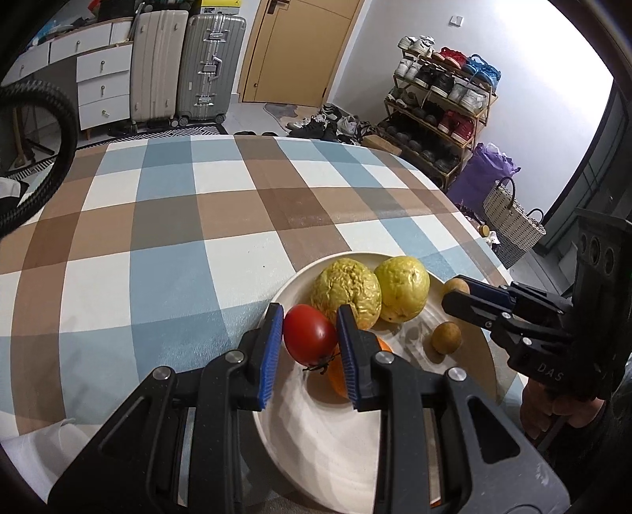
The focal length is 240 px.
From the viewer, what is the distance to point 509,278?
0.31 metres

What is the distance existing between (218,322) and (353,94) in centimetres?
244.9

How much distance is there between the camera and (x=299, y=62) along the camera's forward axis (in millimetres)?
1744

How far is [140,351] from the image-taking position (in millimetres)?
114

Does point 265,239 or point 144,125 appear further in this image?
point 144,125

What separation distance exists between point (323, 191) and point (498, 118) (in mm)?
1602

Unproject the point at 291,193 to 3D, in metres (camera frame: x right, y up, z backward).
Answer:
(-0.019, 0.060, -0.267)

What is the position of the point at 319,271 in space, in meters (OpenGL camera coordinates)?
(0.008, -0.016, -0.172)

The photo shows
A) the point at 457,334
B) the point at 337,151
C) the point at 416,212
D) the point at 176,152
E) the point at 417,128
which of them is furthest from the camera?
the point at 417,128

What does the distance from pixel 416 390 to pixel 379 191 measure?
0.31 meters

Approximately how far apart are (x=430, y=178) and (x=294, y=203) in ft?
4.90

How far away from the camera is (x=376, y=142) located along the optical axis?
1396mm

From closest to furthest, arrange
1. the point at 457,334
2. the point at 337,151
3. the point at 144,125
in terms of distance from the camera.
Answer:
the point at 457,334
the point at 337,151
the point at 144,125

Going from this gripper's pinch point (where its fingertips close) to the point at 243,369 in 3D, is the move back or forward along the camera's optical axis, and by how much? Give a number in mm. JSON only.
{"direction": "back", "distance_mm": 54}

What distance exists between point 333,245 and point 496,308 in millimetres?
154

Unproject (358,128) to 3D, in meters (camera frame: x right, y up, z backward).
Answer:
(0.397, 0.957, -1.761)

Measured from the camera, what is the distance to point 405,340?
174mm

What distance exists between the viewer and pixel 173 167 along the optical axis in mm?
241

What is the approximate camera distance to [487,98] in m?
0.93

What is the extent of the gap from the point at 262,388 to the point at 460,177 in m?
1.54

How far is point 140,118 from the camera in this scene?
1045mm

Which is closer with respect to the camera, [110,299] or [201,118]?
[110,299]

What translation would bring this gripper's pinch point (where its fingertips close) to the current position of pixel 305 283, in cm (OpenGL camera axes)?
(-0.2, 1.1, -3.1)

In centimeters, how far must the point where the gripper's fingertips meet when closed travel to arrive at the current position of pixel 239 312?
5.5

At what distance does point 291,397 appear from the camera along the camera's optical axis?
0.12 metres

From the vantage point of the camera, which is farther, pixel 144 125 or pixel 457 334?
pixel 144 125

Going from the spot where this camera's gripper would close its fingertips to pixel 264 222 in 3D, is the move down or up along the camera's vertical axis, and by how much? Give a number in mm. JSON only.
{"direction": "up", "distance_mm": 59}
